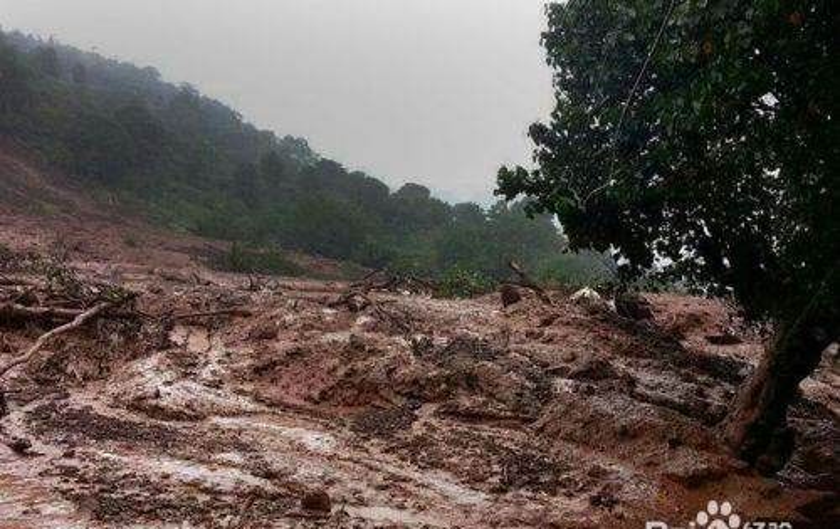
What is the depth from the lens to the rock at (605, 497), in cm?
587.1
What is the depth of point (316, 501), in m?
5.043
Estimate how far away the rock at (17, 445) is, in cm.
543.4
